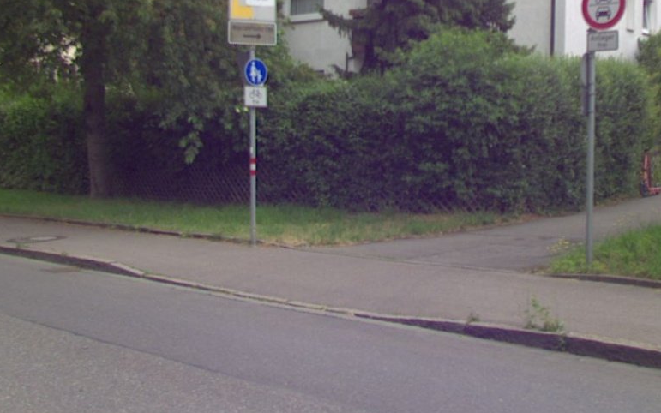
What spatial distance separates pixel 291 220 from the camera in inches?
618

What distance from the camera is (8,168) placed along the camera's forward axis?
28075 mm

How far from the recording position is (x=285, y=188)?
18143mm

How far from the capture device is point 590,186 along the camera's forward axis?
1880 cm

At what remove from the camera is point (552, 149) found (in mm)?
17627

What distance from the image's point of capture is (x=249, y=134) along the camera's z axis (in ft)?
60.8

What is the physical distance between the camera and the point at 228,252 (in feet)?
42.9

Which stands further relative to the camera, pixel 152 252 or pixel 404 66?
pixel 404 66

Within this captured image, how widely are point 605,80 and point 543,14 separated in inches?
249

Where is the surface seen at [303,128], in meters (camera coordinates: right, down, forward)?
(-0.52, -1.56, 17.48)

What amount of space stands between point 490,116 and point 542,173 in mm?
2782

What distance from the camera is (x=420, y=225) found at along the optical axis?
591 inches

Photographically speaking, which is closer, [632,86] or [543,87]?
[543,87]

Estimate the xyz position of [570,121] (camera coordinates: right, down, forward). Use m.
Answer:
(5.16, -1.77, 17.92)

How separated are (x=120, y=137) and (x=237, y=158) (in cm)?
445

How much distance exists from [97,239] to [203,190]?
18.9ft

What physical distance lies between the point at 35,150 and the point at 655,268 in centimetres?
2106

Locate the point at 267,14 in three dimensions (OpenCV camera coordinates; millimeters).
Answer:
(-983, -2944, 13456)

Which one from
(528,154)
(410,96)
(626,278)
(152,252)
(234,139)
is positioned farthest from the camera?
(234,139)

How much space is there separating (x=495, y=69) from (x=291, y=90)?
15.7 ft

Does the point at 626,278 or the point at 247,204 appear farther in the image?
the point at 247,204

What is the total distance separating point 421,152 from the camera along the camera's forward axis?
16.5 meters

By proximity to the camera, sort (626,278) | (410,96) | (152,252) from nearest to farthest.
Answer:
(626,278)
(152,252)
(410,96)
